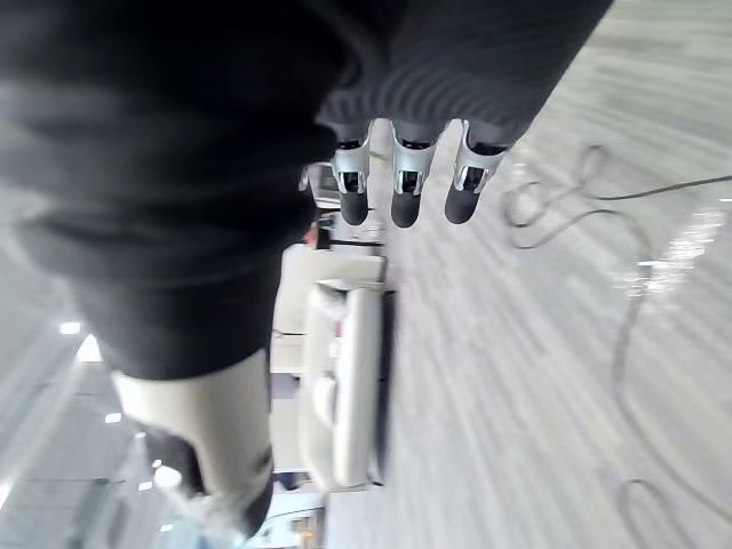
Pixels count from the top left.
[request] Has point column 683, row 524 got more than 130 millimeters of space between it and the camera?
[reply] Yes.
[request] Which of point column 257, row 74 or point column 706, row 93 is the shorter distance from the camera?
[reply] point column 257, row 74
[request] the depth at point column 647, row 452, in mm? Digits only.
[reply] 214
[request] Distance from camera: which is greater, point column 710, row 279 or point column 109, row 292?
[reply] point column 710, row 279
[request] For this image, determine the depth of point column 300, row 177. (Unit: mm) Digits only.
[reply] 60
